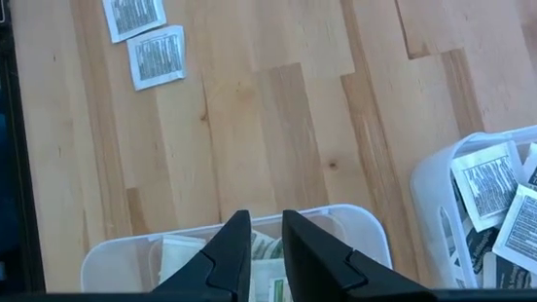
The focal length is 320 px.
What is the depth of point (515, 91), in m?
0.249
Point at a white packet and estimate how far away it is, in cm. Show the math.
Position in the image: (487, 170)
Opposite edges: (481, 150), (503, 217)
Size in pixels = sqrt((503 - 481)^2 + (217 - 150)^2) = 71 px
Actual size ≈ 5.0 cm
Distance from the camera = focal length * actual size / size in pixels = 320 * 5.0 / 71 = 22.5 cm
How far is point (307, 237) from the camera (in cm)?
8.5
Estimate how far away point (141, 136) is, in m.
0.294
